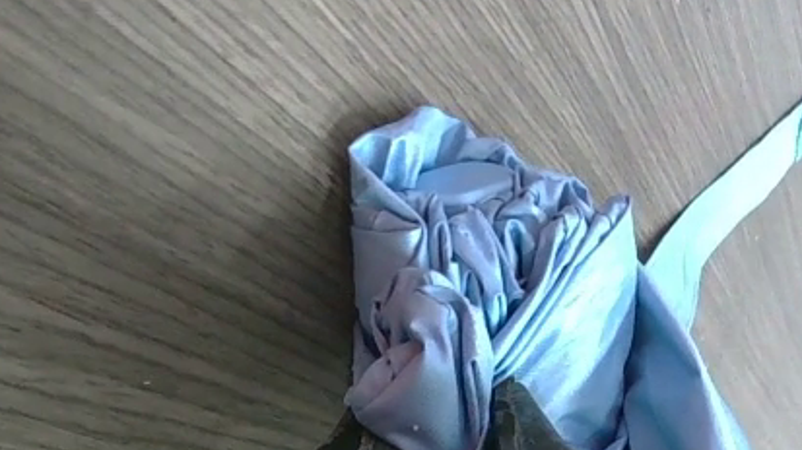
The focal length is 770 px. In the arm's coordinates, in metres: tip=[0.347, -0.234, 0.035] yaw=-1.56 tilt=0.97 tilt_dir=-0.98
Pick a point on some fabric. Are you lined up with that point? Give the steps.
Fabric: pixel (496, 278)
Spot straight below the gripper: (363, 372)
Error right in the picture ~ 0.004 m
Error up in the picture ~ 0.028 m
Picture right, in the arm's axes = (cos(yaw), sin(yaw)) = (cos(-1.56), sin(-1.56)) = (0.011, -1.000)
Picture up, in the arm's axes = (-sin(yaw), cos(yaw)) = (1.000, 0.011)
Move = error right * picture right + error up * picture up = 0.004 * (0.011, -1.000) + 0.028 * (1.000, 0.011) = (0.028, -0.004) m
Goal = tip + move = (0.347, -0.234) + (0.028, -0.004) = (0.375, -0.238) m
Distance to move = sqrt(0.028**2 + (-0.004)**2) = 0.028 m
Lined up (within 0.02 m)? 0.028 >= 0.02, so no
